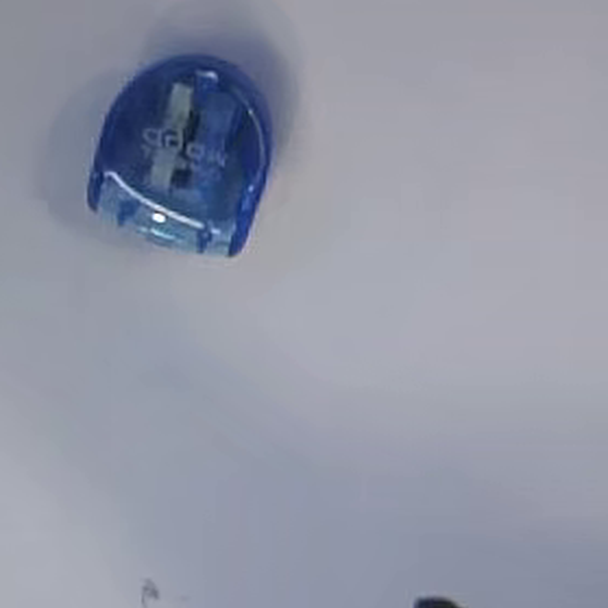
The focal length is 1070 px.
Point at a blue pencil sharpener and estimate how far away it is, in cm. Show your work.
Location: (184, 153)
Edge pixels: (157, 245), (212, 54)
Size in the image = sqrt((212 - 157)^2 + (245 - 54)^2) = 199 px
True size: about 4.0 cm
Depth = focal length * true size / size in the image = 1070 * 4.0 / 199 = 21.5 cm
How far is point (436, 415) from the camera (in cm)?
25.6
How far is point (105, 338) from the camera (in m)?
0.256
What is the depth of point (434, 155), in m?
0.235
